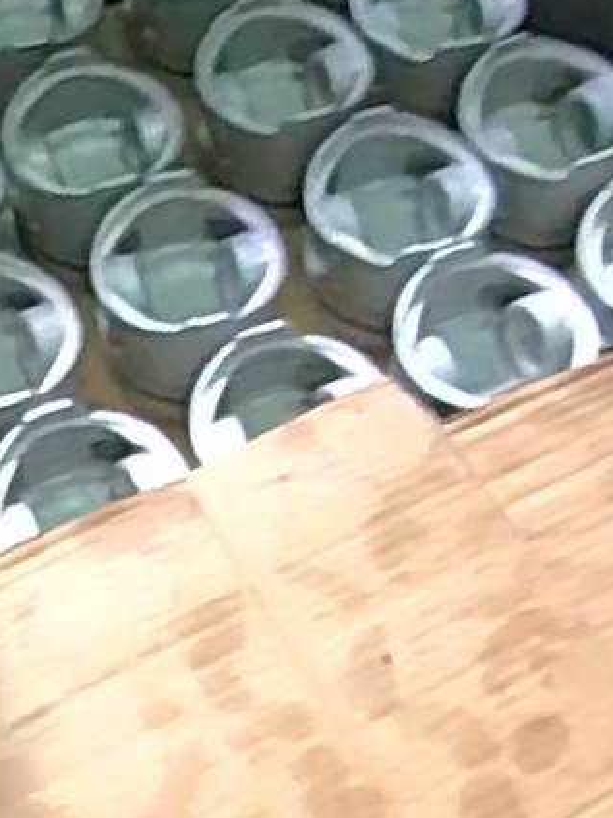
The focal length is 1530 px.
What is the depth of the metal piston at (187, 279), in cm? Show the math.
Edge pixels: (185, 180), (185, 402)
True span ≈ 12.3 cm
Span in pixels = 402 - 180 = 222 px
Depth = focal length × true span / span in pixels = 1530 × 12.3 / 222 = 84.8 cm
